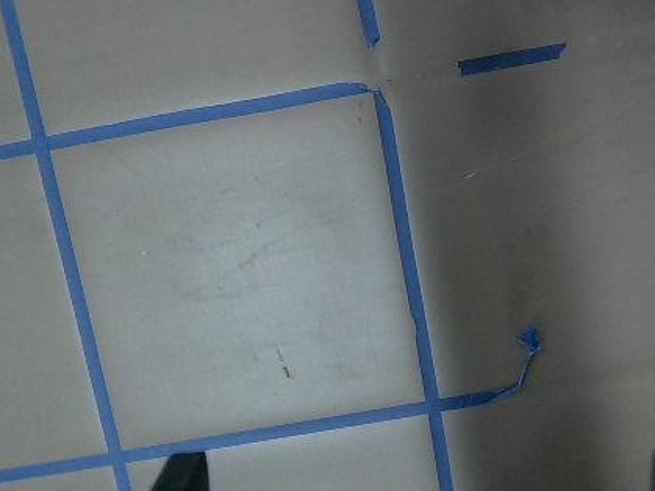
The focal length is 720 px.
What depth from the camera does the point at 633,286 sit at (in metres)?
0.509

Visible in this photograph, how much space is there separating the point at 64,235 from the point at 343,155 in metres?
0.207

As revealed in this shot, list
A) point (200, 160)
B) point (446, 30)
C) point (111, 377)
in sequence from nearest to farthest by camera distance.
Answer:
point (446, 30), point (200, 160), point (111, 377)

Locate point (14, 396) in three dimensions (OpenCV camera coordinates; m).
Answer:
(-0.231, 0.111, 0.564)

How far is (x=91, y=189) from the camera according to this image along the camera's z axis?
52.3cm

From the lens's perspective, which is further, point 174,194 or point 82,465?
point 82,465

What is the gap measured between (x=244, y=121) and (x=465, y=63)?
15.7cm

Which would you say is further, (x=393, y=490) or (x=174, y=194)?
(x=393, y=490)

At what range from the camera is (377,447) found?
0.552 m

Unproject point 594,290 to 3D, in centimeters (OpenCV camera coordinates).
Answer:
(19.2, 3.2, 51.1)

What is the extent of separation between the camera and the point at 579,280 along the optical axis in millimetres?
511

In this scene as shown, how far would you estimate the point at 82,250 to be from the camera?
53.4 centimetres

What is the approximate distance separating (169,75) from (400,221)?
0.621 feet

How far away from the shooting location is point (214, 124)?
1.658ft

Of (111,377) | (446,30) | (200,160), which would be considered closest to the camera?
(446,30)

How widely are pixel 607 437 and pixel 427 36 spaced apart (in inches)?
12.70

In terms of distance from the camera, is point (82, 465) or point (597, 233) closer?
point (597, 233)

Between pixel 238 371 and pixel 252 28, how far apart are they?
0.810ft

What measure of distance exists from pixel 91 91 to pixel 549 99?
316mm

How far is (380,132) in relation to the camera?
497mm

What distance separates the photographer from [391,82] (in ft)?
1.604

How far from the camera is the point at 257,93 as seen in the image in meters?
0.498

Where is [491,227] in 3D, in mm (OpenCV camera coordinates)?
(116, -13, 507)
